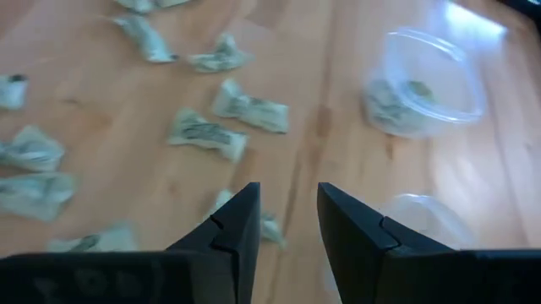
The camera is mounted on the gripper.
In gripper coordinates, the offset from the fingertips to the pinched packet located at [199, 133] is 5.7 centimetres to the left, 0.0 centimetres up and 8.3 centimetres forward.
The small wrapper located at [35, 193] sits 14.0 centimetres from the gripper's fingertips.
